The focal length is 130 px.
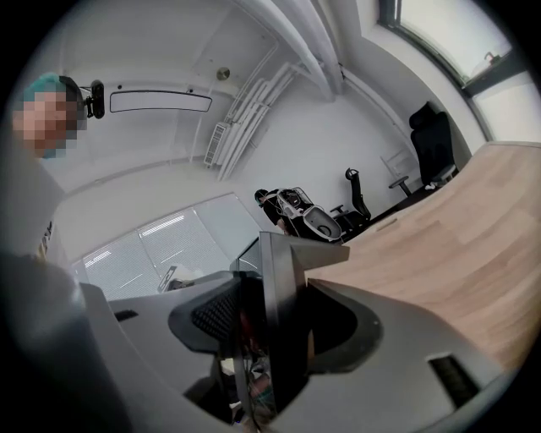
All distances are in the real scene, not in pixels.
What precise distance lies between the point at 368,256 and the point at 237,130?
103.15 inches

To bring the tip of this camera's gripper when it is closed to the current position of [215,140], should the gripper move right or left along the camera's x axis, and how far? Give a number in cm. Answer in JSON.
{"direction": "left", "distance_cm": 104.7}

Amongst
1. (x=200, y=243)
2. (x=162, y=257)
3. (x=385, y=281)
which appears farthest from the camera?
(x=200, y=243)

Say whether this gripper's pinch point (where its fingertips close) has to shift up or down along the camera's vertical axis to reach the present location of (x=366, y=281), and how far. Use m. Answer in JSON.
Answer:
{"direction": "down", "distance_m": 0.152}

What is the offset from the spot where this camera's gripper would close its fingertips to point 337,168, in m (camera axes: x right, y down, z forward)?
(1.098, -0.859, 1.812)

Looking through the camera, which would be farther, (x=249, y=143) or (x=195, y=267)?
(x=249, y=143)

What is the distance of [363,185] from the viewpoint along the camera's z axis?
1773 mm

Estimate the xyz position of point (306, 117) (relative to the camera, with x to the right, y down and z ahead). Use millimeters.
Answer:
(602, -1758, 1872)

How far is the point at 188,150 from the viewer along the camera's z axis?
7.733ft

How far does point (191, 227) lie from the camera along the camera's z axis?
6.972ft

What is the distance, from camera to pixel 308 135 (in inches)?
77.96

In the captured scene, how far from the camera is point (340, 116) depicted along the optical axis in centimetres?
157.8

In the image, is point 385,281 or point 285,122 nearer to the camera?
point 385,281

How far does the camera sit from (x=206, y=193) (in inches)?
104.18

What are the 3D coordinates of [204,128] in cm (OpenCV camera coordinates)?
(-137.7, -178.7, 211.0)

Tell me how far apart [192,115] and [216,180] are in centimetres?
154.5

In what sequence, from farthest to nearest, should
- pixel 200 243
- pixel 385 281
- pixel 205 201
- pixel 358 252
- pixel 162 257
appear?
pixel 205 201
pixel 200 243
pixel 162 257
pixel 358 252
pixel 385 281

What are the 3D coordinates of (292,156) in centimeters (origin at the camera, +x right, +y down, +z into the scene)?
(39.3, -114.1, 227.2)

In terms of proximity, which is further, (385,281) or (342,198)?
(342,198)

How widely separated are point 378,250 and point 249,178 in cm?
294.9

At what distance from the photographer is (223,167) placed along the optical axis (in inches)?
104.46

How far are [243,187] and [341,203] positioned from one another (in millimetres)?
2323

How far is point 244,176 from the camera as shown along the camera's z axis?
3.054m

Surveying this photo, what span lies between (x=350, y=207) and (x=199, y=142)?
10.749 feet

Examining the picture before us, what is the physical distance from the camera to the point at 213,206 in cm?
260.5

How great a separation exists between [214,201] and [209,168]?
1.001m

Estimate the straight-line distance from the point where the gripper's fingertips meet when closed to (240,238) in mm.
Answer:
2612
